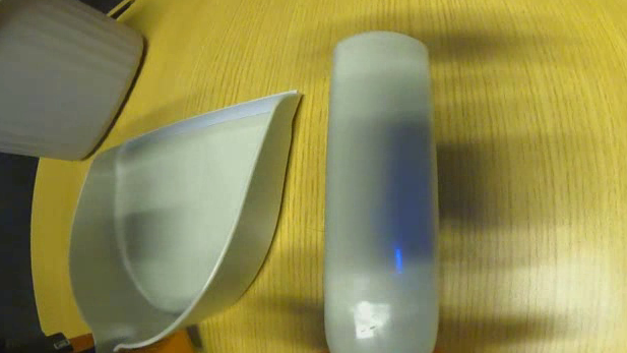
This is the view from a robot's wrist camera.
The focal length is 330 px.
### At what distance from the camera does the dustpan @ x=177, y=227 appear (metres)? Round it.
0.20 metres

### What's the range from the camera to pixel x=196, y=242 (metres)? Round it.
0.19 metres

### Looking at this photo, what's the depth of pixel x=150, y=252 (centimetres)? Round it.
21 centimetres

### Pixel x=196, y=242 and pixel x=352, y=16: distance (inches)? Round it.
7 inches

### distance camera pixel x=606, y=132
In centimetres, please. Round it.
10 centimetres

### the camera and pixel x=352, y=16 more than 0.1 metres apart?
yes

